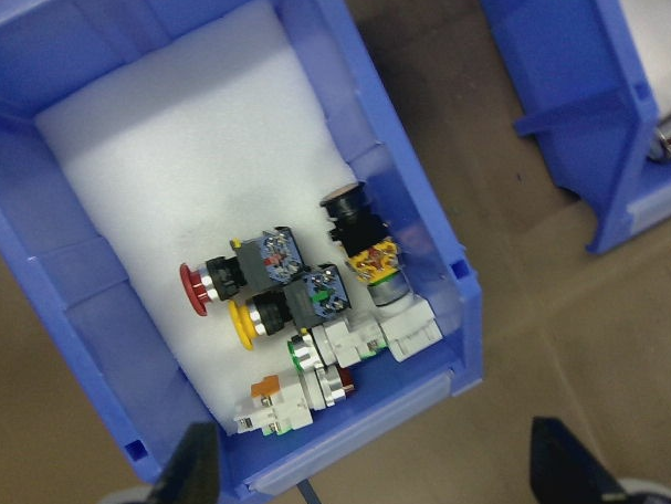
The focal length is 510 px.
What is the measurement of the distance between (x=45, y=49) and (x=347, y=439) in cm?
28.8

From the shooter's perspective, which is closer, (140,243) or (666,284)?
(140,243)

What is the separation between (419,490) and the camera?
43.4cm

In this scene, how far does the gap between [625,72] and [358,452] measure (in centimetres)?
33.3

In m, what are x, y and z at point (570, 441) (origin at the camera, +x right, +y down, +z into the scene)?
(0.060, 0.048, 0.130)

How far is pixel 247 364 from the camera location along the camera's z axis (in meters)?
0.374

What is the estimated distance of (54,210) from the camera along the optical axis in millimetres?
309

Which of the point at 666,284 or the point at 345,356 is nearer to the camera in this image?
the point at 345,356

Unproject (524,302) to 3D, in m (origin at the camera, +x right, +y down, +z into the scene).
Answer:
(0.158, 0.042, 0.427)

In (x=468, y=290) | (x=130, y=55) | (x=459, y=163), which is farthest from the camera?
(x=459, y=163)

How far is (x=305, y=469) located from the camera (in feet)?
1.053

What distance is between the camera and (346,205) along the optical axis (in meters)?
0.331

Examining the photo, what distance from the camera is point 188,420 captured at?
33.4cm

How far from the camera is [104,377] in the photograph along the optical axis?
10.56 inches

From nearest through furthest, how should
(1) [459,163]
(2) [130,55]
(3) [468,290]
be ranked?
(3) [468,290], (2) [130,55], (1) [459,163]

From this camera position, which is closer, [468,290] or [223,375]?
[468,290]

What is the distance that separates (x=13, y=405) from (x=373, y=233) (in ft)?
0.991

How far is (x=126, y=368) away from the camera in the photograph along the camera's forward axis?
0.295 m

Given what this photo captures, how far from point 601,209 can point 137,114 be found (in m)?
0.330

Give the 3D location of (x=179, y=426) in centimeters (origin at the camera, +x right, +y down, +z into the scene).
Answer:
(-9.7, 10.9, 32.0)

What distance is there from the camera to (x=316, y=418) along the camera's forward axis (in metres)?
0.344

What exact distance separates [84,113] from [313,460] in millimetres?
276

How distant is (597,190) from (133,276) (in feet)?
1.081
